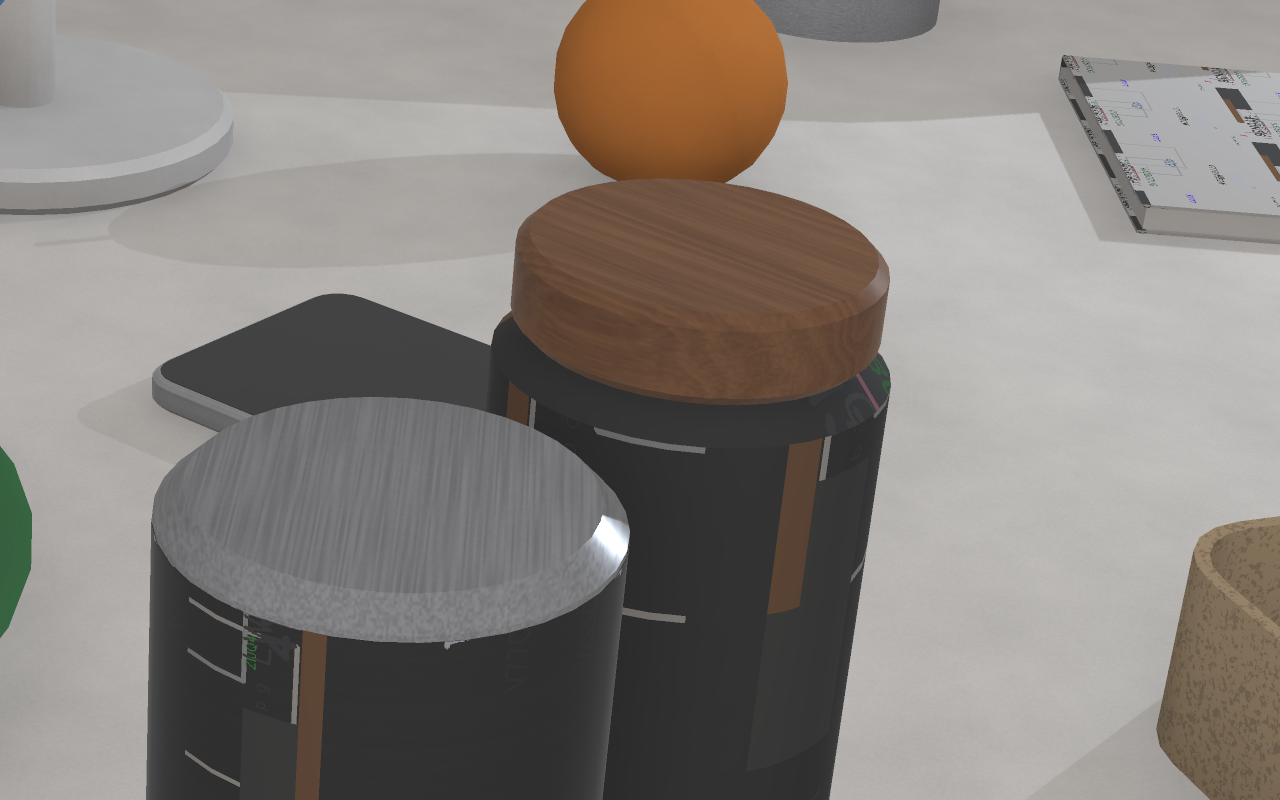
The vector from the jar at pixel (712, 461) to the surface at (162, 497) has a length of 8 cm.
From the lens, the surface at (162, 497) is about 37 cm away.
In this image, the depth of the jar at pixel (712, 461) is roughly 40 cm.
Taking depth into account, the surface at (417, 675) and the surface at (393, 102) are 55 cm apart.
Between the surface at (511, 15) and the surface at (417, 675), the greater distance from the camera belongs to the surface at (511, 15).
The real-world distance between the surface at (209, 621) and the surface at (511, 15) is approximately 64 cm.
